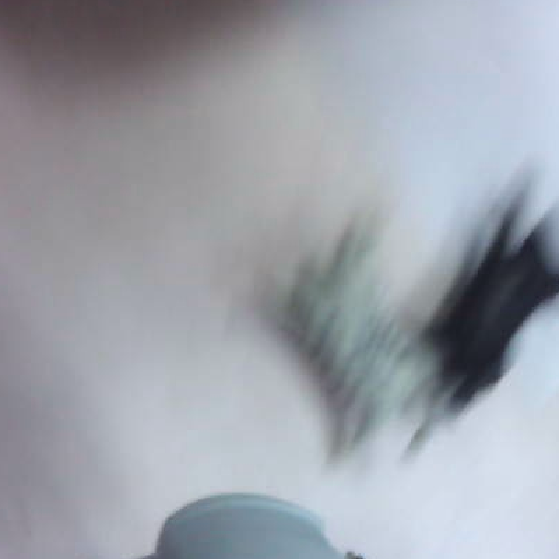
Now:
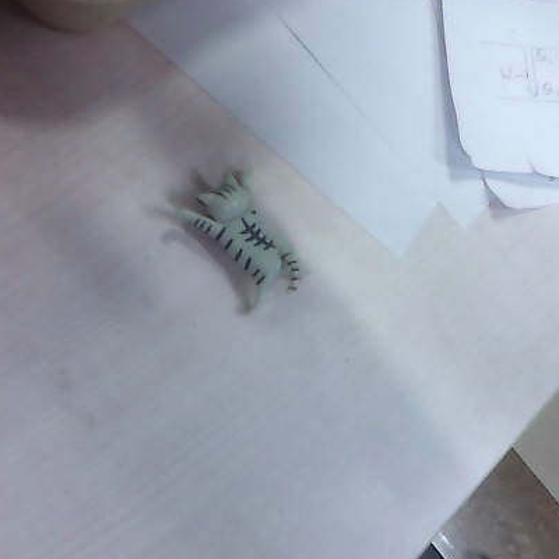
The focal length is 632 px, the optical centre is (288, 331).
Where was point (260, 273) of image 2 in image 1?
[366, 401]
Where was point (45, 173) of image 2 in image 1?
[63, 187]
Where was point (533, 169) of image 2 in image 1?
out of view
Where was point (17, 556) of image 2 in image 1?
out of view
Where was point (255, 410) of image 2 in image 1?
out of view
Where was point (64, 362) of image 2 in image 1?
[35, 503]
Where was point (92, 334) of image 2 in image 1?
[88, 462]
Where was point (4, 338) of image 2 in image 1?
out of view
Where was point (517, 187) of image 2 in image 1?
out of view
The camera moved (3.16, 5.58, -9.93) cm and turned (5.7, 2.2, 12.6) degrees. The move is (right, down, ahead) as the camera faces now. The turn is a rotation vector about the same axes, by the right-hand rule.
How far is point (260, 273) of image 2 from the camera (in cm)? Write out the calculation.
Same point in image 1: (366, 401)
Lens distortion: small
With the camera's turn undone = (366, 401) rotated by (-5.7, -2.2, -12.6) degrees = (363, 448)
Shift in y = 448 - 273 = 175 px
Pixels from centre = 448 - 331 = 117 px
Depth = (focal length · move down - pixels from centre · move ahead) / shift = (632 · 5.58 - 117 · (-9.93)) / 175 = (3526.56 - (-1161.81)) / 175 = 4688.37 / 175 = 26.8 cm
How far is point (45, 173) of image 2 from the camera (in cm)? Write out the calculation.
Same point in image 1: (63, 187)
Lens distortion: small
With the camera's turn undone = (63, 187) rotated by (-5.7, -2.2, -12.6) degrees = (19, 305)
Shift in y = 305 - 173 = 132 px
Pixels from centre = 305 - 331 = -26 px
Depth = (focal length · move down - pixels from centre · move ahead) / shift = (632 · 5.58 - (-26) · (-9.93)) / 132 = (3526.56 - 258.18) / 132 = 3268.38 / 132 = 24.8 cm
